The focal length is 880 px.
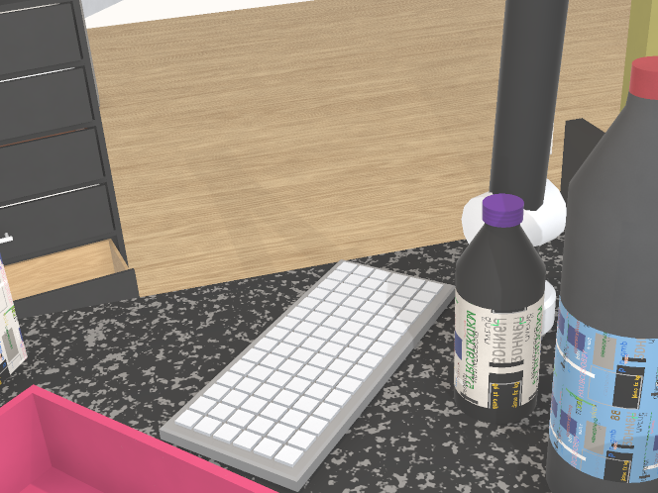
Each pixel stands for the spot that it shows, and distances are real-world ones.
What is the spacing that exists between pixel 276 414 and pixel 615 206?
326 millimetres

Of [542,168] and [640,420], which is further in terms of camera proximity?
[542,168]

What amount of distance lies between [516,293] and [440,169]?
2195 millimetres

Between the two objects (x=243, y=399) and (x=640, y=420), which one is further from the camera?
(x=243, y=399)

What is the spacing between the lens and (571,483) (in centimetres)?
61.3

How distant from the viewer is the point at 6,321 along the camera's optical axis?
0.785 meters

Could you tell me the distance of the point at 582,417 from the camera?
1.908 ft

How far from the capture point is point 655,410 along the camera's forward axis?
0.561 meters

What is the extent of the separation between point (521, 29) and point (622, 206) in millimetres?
224

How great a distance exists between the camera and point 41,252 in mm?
2142

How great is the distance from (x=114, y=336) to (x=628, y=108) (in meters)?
0.534

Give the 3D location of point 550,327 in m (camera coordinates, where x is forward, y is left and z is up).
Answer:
(0.811, -0.202, -0.074)

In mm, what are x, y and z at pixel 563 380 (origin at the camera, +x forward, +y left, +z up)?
(588, -155, -89)

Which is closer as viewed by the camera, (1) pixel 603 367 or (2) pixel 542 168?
(1) pixel 603 367

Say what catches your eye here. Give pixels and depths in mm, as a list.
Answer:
- bottle (498, 317): 659 mm
- keyboard (309, 373): 749 mm

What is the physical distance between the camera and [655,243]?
0.503 m

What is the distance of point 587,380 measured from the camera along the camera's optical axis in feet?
1.859

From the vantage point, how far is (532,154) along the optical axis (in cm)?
72.5
